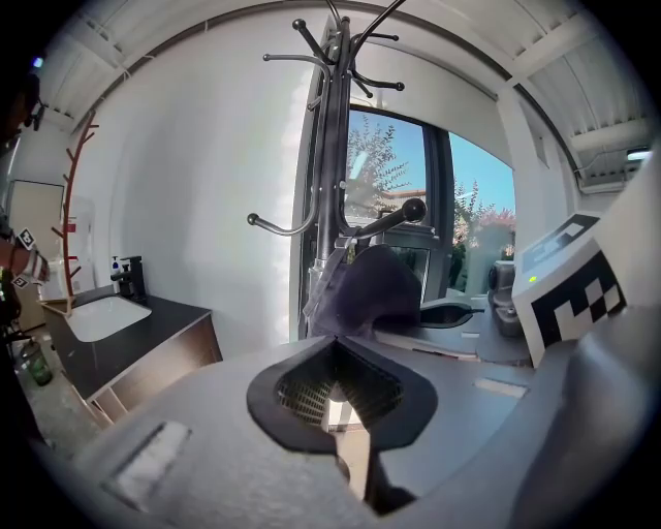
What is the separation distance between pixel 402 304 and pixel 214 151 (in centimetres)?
69.3

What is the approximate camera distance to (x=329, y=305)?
143mm

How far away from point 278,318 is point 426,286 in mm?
845

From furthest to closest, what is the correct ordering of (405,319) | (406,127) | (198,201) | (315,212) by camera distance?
(406,127), (198,201), (315,212), (405,319)

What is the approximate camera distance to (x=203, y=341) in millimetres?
415

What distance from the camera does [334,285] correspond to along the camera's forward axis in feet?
0.488

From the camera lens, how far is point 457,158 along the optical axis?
71.0 cm

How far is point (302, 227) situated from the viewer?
22.9 centimetres

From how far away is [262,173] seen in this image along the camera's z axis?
428mm

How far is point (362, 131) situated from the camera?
2.272 ft

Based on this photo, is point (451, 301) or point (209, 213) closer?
point (451, 301)

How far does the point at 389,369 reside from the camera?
0.061 metres

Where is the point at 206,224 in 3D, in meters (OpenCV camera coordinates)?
(-0.421, -0.126, 0.429)

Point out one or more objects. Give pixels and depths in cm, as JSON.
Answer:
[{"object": "cap", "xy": [378, 289], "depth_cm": 13.3}]

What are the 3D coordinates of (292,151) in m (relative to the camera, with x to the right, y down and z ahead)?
(-0.126, -0.354, 0.427)

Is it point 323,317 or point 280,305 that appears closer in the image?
point 323,317

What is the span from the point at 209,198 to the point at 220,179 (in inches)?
2.97

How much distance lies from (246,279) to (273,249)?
0.135 m
